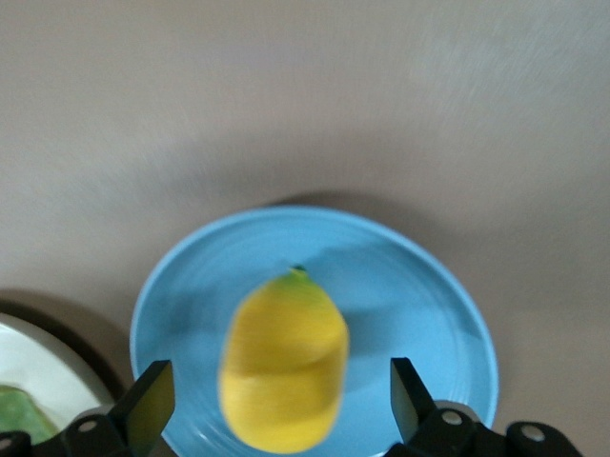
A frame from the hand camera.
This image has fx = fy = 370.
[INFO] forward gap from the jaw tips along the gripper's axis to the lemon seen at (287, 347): 7 mm
